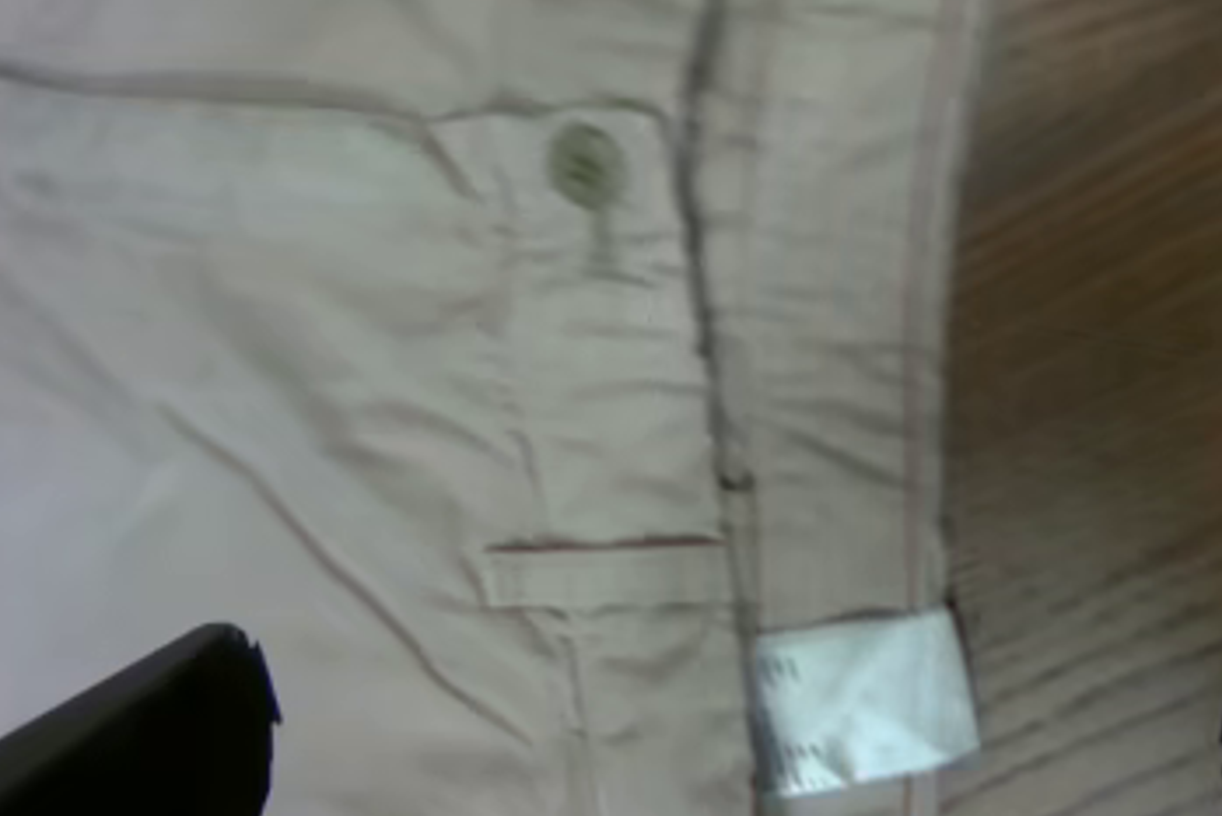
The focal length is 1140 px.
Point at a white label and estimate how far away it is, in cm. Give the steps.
Position in the image: (863, 681)
Endpoints: (760, 718), (967, 686)
Span in the image = sqrt((967 - 760)**2 + (718 - 686)**2) = 209 px
Actual span ~ 4.7 cm
Distance = focal length * actual span / span in the image = 1140 * 4.7 / 209 = 25.6 cm
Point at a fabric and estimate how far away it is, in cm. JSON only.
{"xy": [309, 22], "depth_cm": 25.3}
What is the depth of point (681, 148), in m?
0.241
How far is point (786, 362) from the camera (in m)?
0.244
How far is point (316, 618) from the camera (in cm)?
27.3
